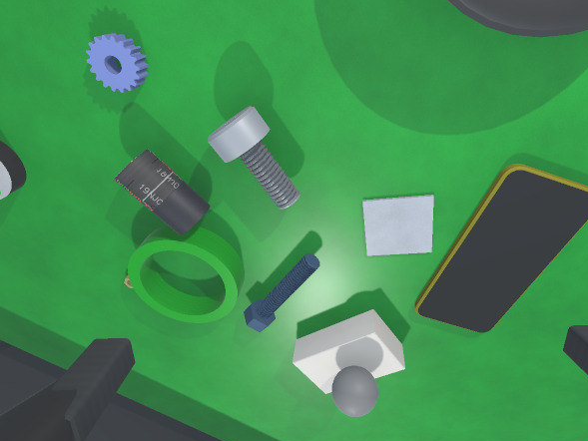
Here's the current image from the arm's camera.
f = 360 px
The along-axis distance from the fingertips to the bolt at (x=256, y=158) works out to seven inches.
In the left-right direction, the roll of tape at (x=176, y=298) is displaced from the claw by five inches left.
To line up with the ball, the gripper must shift right.
The left-right offset of the gear with respect to the end effector is five inches left.
To bring the jaws onto the gear vertically in the wrist view, the gripper should travel three inches up.
Compared with the fingertips, the phone sits off to the side by six inches right.
Between the surface at (x=13, y=258) and the tile at (x=398, y=224), the end effector is closest to the tile at (x=398, y=224).
